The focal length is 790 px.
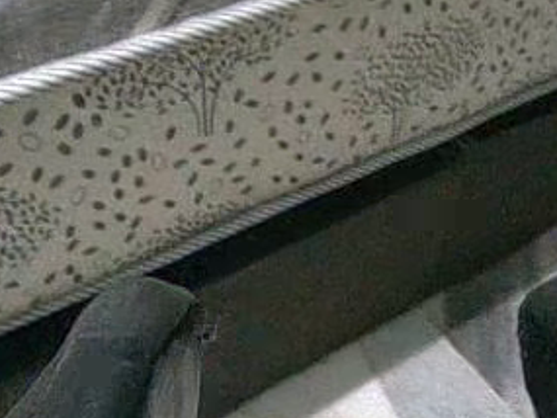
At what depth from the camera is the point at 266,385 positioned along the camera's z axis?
637 millimetres

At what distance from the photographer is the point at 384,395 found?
2.139 feet

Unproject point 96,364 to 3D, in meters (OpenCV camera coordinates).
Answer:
(-0.017, 0.014, 0.073)

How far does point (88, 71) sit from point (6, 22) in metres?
0.038

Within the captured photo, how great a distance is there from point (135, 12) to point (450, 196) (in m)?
0.328

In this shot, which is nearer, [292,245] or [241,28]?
[241,28]

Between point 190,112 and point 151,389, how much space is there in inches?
12.77

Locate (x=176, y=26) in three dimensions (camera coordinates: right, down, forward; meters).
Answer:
(-0.044, -0.080, 0.357)

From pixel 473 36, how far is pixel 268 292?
0.210m

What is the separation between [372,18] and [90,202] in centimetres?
17.5

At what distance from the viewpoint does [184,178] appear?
0.416 metres

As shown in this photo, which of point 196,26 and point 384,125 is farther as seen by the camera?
point 384,125

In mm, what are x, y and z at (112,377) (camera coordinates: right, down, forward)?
(-15, 15, 71)

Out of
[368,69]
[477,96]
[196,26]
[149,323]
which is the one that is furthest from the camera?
[477,96]

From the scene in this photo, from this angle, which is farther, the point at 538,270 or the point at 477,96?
the point at 538,270

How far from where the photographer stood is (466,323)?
2.351ft

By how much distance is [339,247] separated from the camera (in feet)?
1.812

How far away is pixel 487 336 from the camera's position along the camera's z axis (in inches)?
27.94

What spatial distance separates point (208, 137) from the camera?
407 millimetres

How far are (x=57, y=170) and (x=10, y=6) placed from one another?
7.7 centimetres

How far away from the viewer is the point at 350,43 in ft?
1.406

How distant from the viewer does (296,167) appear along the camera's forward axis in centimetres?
47.0

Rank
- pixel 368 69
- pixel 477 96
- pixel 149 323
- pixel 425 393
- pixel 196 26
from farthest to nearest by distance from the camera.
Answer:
pixel 425 393 → pixel 477 96 → pixel 368 69 → pixel 196 26 → pixel 149 323
